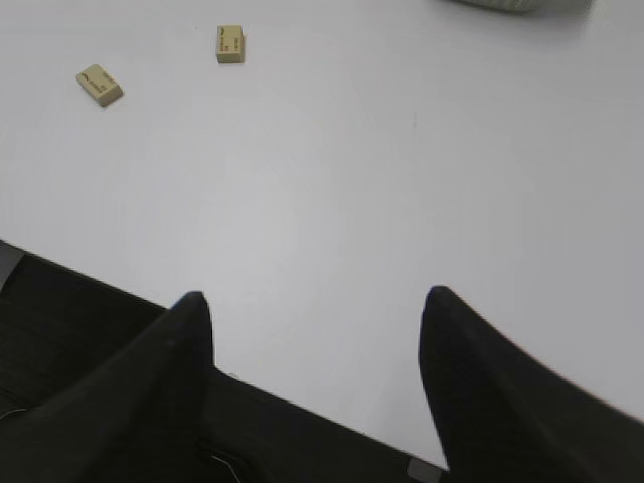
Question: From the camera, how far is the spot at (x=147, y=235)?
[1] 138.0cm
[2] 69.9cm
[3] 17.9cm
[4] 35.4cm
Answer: 4

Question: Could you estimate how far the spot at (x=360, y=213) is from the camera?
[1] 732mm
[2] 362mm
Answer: 2

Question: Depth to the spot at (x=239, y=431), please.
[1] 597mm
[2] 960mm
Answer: 2

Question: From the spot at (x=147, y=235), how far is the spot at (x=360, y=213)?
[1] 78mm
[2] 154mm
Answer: 2

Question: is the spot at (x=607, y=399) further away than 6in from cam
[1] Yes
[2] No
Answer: 1

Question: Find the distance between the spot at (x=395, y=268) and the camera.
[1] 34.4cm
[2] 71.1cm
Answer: 1

